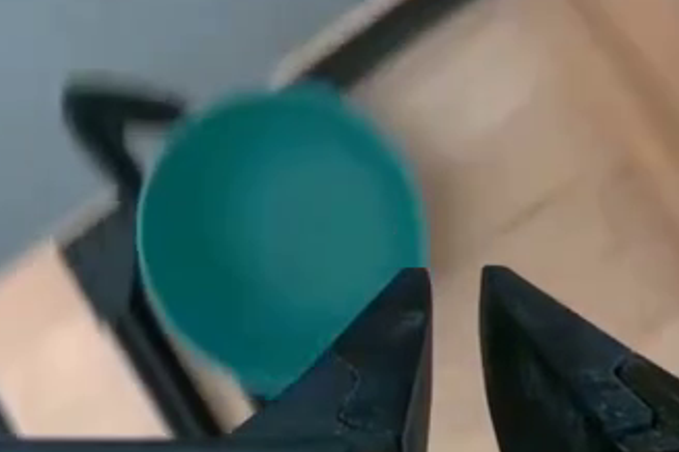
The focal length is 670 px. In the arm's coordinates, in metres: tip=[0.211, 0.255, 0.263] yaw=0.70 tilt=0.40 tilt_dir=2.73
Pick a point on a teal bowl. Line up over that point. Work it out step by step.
Teal bowl: pixel (278, 235)
Where the gripper would land: (512, 221)
Gap right in the picture ≈ -0.132 m
Gap up in the picture ≈ -0.008 m
Picture right, in the arm's axes = (cos(yaw), sin(yaw)) = (cos(0.70), sin(0.70)) = (0.765, 0.644)
Picture up, in the arm's axes = (-sin(yaw), cos(yaw)) = (-0.644, 0.765)
Move = gap right * picture right + gap up * picture up = -0.132 * (0.765, 0.644) + (-0.008) * (-0.644, 0.765) = (-0.096, -0.091) m
Goal = tip + move = (0.211, 0.255) + (-0.096, -0.091) = (0.115, 0.164) m
Distance to move = sqrt((-0.096)^2 + (-0.091)^2) = 0.132 m
Lined up before moving (within 0.02 m)? 0.132 >= 0.02, so no
